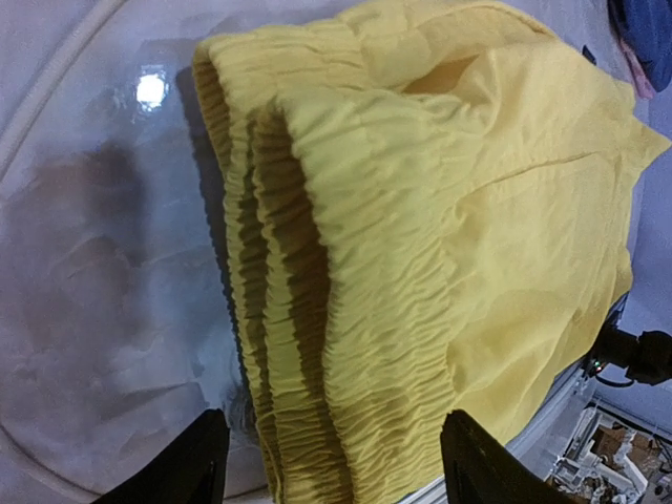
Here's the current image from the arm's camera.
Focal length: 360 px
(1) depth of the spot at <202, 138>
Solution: 0.092 m
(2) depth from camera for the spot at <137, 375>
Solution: 0.095 m
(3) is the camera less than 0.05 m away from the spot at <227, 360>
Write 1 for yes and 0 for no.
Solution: 0
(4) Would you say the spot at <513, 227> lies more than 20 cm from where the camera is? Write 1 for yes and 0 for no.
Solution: 0
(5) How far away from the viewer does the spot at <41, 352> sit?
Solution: 0.077 m
